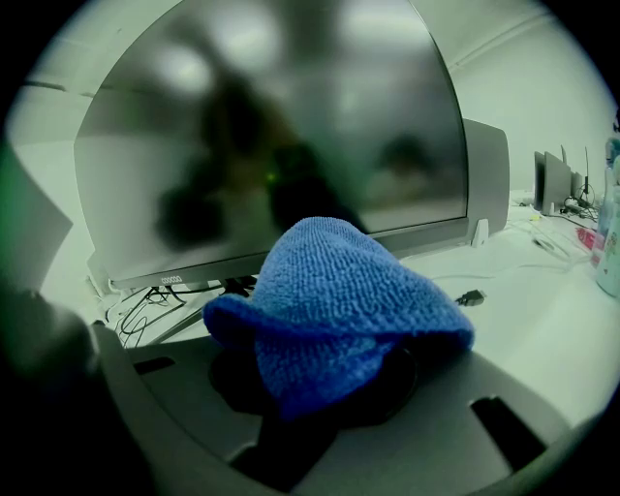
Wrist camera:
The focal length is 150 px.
1. Can you tell how far the spot at pixel 448,257 is from the camera?
20.9 cm from the camera.
